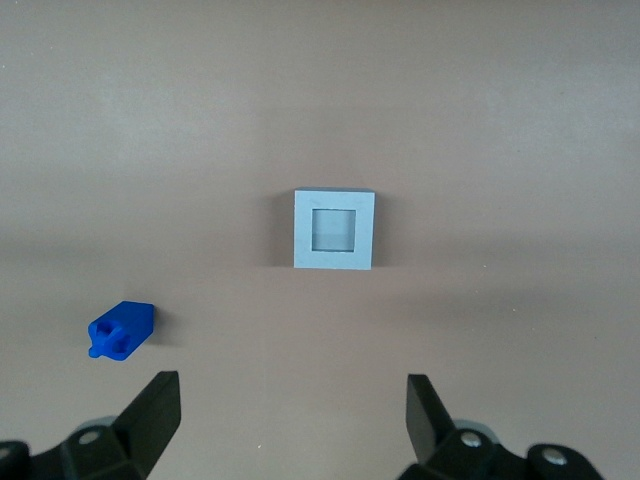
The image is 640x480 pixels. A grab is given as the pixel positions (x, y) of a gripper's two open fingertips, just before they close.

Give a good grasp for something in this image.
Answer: [[100, 304], [124, 365]]

